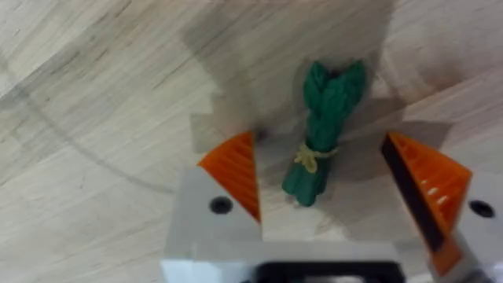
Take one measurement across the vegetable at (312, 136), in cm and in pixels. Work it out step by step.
Actual size ≈ 9.5 cm
Endpoints: (289, 194), (341, 68)
Apparent size = √((341 - 289)² + (194 - 68)²) = 136 px
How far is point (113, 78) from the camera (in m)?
0.18
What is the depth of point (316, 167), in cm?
18.5
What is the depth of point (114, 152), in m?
0.21
